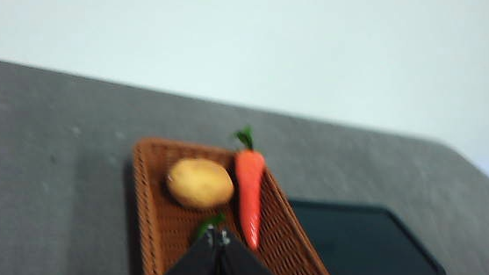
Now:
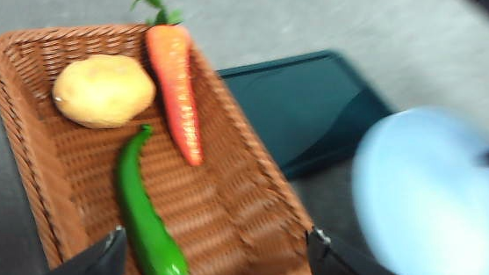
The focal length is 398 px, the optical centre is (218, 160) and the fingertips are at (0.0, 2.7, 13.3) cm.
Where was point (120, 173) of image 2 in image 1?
[195, 238]
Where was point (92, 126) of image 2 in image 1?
[184, 204]
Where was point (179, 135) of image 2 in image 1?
[244, 223]
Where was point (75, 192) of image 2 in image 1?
[163, 242]
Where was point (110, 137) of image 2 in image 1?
[193, 215]
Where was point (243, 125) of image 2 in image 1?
[296, 223]
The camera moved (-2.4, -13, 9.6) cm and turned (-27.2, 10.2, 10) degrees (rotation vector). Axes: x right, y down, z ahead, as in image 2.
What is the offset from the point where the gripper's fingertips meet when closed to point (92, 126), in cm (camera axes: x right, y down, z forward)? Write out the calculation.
In image 1: (184, 204)
Lens distortion: small
With the camera's turn undone = (184, 204) rotated by (27.2, -10.2, -10) degrees = (97, 20)
Disparity in y = 20 - 126 = -106 px
Pixels from centre = 20 - 160 = -140 px
Depth = (focal length · move down - pixels from centre · move ahead) / disparity = (398 · (-13) - (-140) · 9.6) / (-106) = (-5174 - (-1344)) / (-106) = -3830 / (-106) = 36.1 cm
Right of the camera = (x - centre x) · depth / focal length = (92 - 218) · 36.1 / 398 = -11.4 cm
Down from the camera = (y - centre y) · depth / focal length = (126 - 160) · 36.1 / 398 = -3.1 cm
Offset = (right, down, depth) - fingertips = (-11.4, -3.1, 36.1) - (0.0, 2.7, 13.3) = (-11.4, -5.8, 22.8) cm
Is that point where the fingertips would close? no
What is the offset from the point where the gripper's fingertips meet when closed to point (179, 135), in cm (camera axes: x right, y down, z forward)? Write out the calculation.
In image 1: (244, 223)
Lens distortion: small
With the camera's turn undone = (244, 223) rotated by (27.2, -10.2, -10) degrees = (165, 30)
Disparity in y = 30 - 135 = -105 px
Pixels from centre = 30 - 160 = -130 px
Depth = (focal length · move down - pixels from centre · move ahead) / disparity = (398 · (-13) - (-130) · 9.6) / (-105) = (-5174 - (-1248)) / (-105) = -3926 / (-105) = 37.4 cm
Right of the camera = (x - centre x) · depth / focal length = (179 - 218) · 37.4 / 398 = -3.7 cm
Down from the camera = (y - centre y) · depth / focal length = (135 - 160) · 37.4 / 398 = -2.3 cm
Offset = (right, down, depth) - fingertips = (-3.7, -2.3, 37.4) - (0.0, 2.7, 13.3) = (-3.7, -5.0, 24.1) cm
Is that point where the fingertips would close? no
